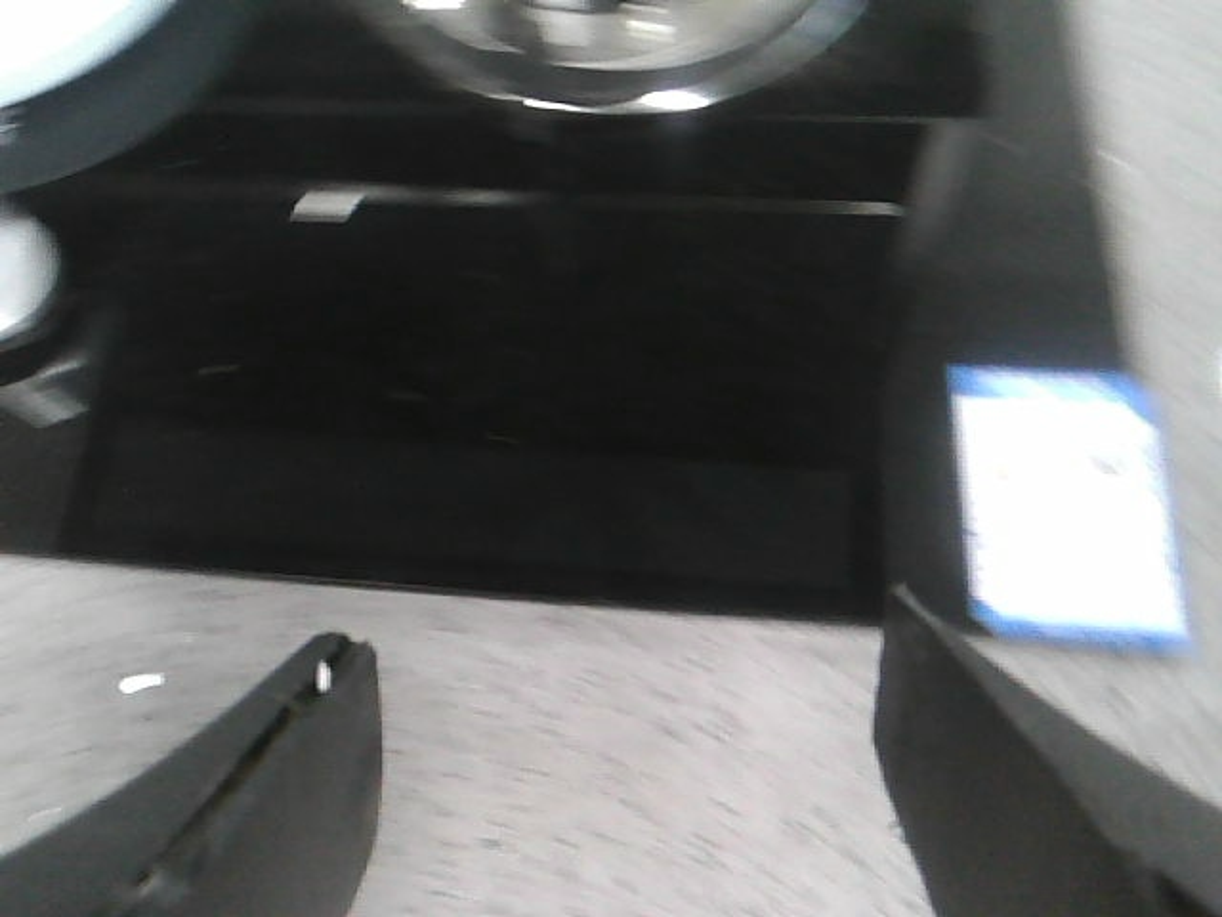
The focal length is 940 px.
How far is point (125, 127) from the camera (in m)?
0.306
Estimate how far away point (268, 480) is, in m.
0.255
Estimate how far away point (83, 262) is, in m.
0.286
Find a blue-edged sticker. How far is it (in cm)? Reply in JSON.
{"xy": [1064, 499], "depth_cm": 23.6}
